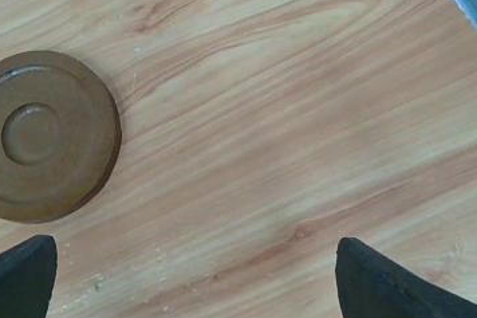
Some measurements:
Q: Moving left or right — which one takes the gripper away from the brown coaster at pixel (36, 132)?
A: right
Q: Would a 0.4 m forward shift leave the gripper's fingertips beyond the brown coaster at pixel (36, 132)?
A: Yes
